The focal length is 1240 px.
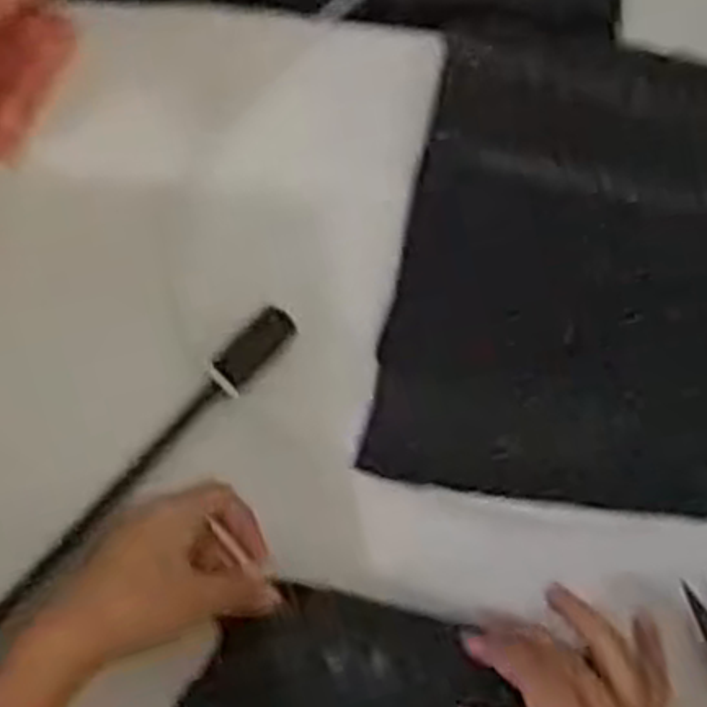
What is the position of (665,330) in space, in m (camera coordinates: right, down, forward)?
(0.162, -0.012, 0.650)

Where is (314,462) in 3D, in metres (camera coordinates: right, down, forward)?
(-0.020, 0.056, 0.636)

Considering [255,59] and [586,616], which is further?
[255,59]

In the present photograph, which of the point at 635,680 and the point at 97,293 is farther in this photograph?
the point at 97,293

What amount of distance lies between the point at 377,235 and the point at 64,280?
0.18m

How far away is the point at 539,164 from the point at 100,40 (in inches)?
10.67

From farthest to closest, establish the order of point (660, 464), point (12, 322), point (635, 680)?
1. point (12, 322)
2. point (660, 464)
3. point (635, 680)

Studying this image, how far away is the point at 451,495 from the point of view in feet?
2.08

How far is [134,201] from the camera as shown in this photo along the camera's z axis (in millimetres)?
716

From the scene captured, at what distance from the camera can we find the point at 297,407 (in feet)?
2.11

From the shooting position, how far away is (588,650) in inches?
21.09

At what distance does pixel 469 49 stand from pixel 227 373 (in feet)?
0.88

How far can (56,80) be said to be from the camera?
0.74 metres

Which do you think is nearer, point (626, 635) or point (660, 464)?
point (626, 635)

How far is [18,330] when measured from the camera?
71.8 centimetres

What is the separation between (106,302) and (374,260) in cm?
16.0

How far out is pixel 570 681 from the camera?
516mm

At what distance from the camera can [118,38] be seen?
0.75 metres

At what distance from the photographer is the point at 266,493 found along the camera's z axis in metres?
0.63

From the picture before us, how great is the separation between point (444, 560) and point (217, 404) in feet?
0.47

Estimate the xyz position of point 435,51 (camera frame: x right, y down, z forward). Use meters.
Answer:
(0.050, -0.183, 0.774)

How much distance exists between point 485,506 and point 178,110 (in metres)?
0.29

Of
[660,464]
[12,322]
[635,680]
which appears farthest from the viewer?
[12,322]
